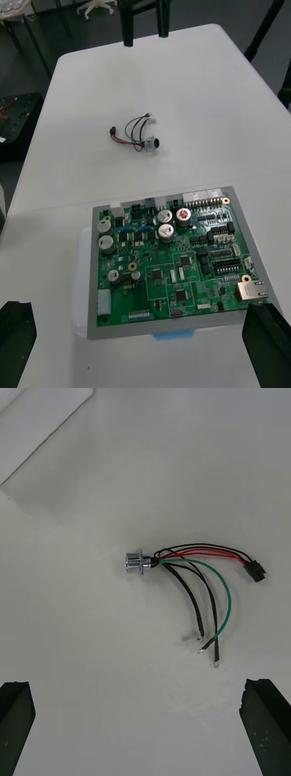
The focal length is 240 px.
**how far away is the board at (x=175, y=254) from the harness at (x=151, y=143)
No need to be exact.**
Approximately 14 inches.

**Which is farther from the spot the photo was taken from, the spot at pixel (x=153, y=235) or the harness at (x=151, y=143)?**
The harness at (x=151, y=143).

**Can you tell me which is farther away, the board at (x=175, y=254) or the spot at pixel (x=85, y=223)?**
The spot at pixel (x=85, y=223).

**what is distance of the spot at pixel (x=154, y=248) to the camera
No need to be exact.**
Approximately 11 inches.

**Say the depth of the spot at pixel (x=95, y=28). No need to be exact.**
Approximately 135 inches.

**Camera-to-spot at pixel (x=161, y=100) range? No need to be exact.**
Approximately 29 inches.

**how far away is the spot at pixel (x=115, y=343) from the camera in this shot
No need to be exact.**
Approximately 14 inches.

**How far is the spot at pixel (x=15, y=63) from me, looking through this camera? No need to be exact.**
Approximately 119 inches.

